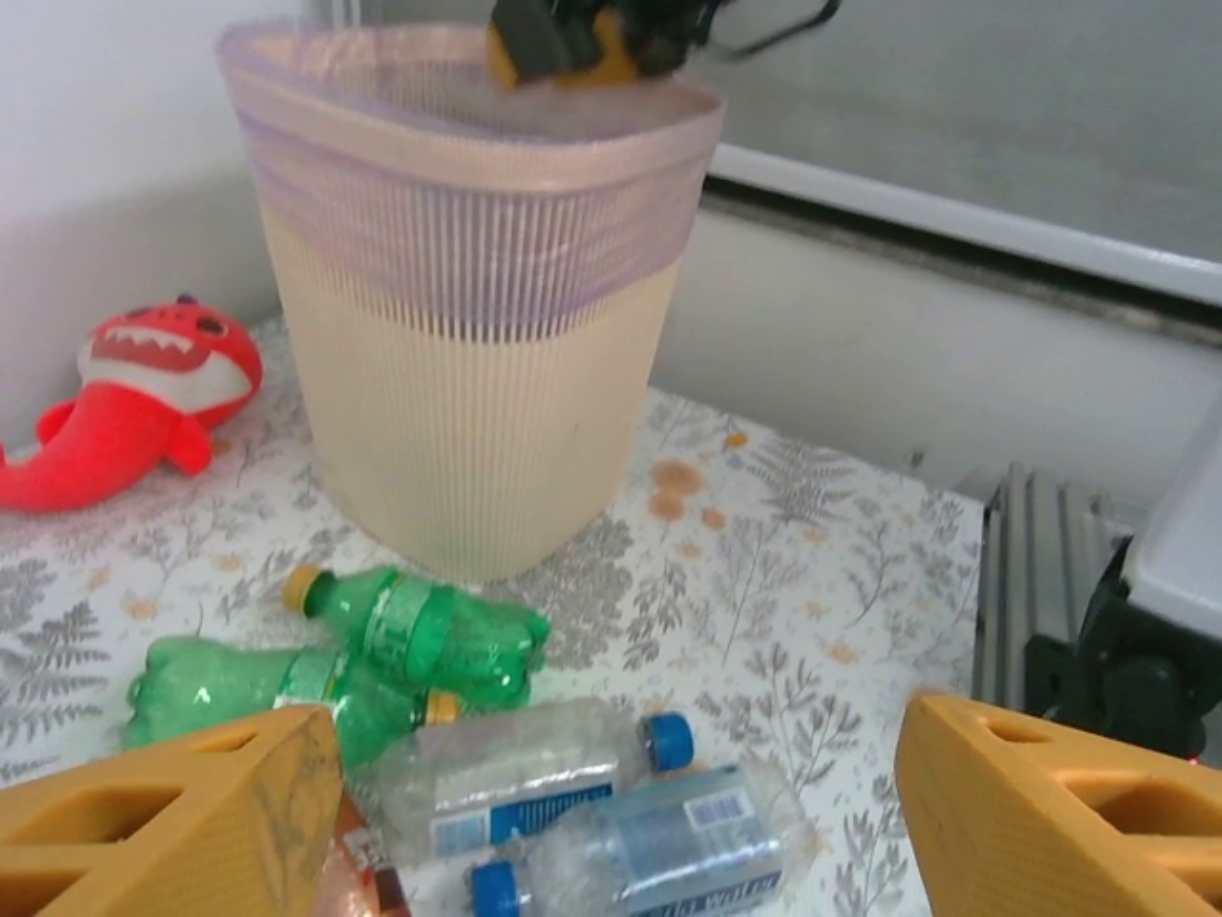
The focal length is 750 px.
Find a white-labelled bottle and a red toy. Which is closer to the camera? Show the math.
White-labelled bottle: at (485, 782), depth ≈ 36.6 cm
Red toy: at (172, 371), depth ≈ 54.6 cm
Comparison: 36.6 < 54.6
Answer: white-labelled bottle
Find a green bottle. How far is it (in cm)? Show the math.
Location: (430, 635)
Edges: (285, 590), (535, 668)
Apparent span = √((535 - 285)² + (668 - 590)²) = 262 px
Real span ≈ 15.9 cm
Distance from the camera = focal length · real span / apparent span = 750 · 15.9 / 262 = 45.5 cm
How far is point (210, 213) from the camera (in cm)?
72.4
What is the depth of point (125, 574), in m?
0.490
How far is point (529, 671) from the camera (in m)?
0.435
